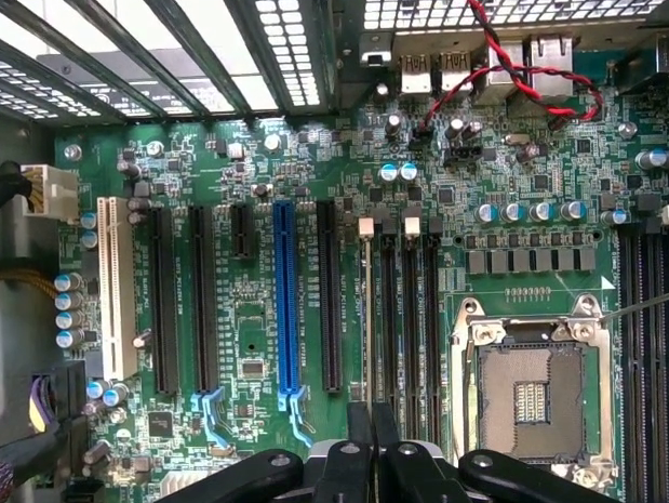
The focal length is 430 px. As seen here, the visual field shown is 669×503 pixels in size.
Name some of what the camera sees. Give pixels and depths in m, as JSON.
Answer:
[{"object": "small white clips", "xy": [368, 224], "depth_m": 0.190}, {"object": "green board", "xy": [251, 413], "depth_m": 0.210}]

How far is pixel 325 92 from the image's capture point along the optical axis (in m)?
0.183

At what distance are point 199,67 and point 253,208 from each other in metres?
0.070

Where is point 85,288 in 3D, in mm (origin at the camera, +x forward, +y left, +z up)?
(211, 124, -18)

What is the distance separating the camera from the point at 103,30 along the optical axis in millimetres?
127

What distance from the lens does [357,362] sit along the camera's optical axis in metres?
0.208

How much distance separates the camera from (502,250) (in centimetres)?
20.4

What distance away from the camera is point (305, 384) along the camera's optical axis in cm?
20.9

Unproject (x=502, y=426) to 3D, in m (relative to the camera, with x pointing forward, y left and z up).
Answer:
(0.203, -0.081, -0.085)

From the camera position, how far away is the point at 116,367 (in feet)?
0.647

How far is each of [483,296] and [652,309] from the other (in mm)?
78

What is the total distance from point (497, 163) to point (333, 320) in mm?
110

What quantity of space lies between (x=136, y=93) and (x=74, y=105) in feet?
0.106

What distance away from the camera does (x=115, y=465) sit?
21.2 cm

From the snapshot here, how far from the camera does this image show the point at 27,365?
7.75 inches
